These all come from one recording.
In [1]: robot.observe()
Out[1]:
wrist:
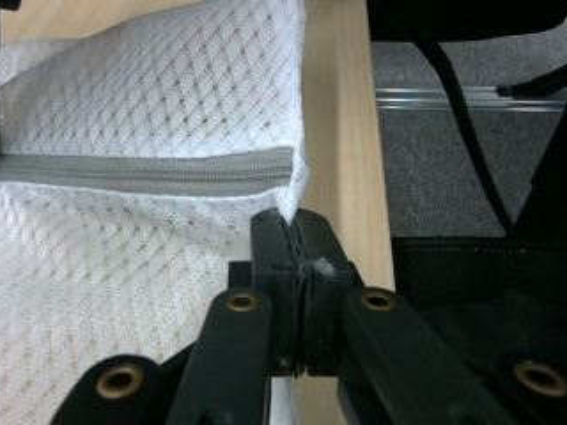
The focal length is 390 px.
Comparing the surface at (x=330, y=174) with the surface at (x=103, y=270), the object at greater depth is the surface at (x=330, y=174).
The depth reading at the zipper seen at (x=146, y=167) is fifteen centimetres.
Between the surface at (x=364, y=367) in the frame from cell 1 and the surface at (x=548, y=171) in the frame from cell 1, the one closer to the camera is the surface at (x=364, y=367) in the frame from cell 1.
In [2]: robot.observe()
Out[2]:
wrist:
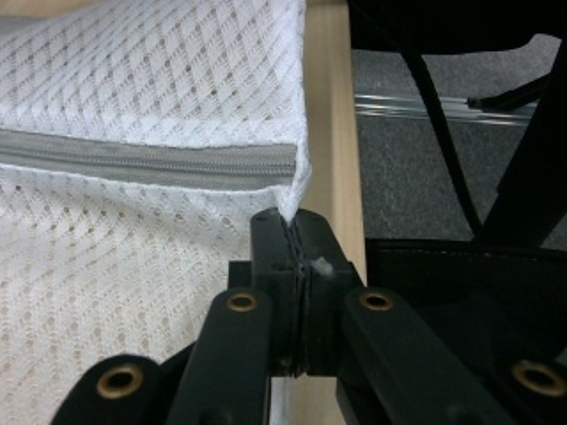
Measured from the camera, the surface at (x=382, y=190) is one hundred centimetres away.
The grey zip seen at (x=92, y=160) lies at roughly fourteen centimetres from the camera.
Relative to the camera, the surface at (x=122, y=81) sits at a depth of fifteen centimetres.
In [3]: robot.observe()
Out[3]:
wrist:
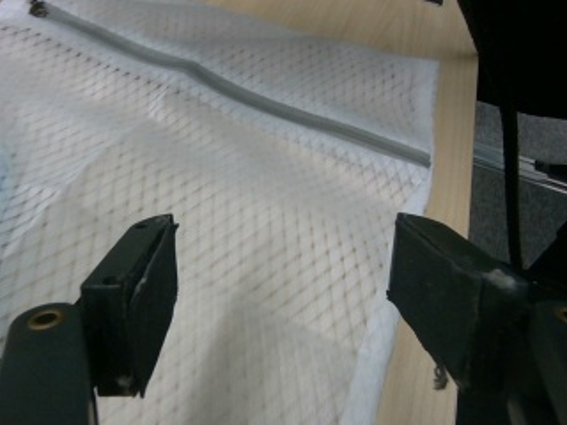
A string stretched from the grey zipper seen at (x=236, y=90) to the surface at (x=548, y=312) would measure nineteen centimetres.
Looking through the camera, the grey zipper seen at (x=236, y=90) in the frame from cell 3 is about twenty-two centimetres away.
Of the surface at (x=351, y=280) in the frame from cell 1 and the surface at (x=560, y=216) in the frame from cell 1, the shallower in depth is the surface at (x=351, y=280) in the frame from cell 1.
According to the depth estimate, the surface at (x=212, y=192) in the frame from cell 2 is thirteen centimetres from the camera.
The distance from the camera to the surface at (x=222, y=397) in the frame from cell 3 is thirteen centimetres.
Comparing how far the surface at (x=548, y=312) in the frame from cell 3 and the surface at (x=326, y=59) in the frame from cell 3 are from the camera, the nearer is the surface at (x=548, y=312) in the frame from cell 3.
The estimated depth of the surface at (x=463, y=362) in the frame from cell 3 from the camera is seven centimetres.
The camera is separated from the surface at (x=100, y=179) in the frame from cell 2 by fourteen centimetres.
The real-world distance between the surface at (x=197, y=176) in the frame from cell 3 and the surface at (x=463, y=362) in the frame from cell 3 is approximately fourteen centimetres.
